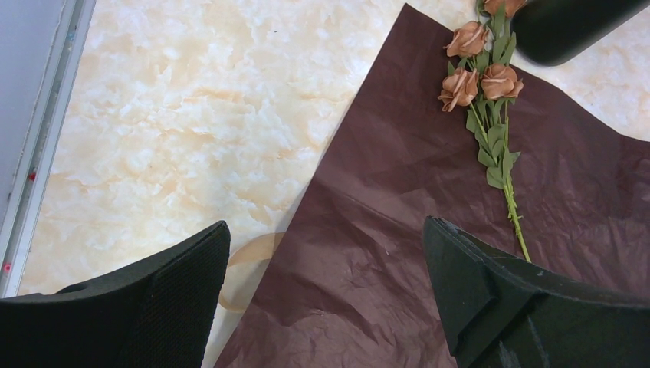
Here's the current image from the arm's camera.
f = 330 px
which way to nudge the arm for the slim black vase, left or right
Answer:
Right
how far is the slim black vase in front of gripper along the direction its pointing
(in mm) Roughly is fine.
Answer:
312 mm
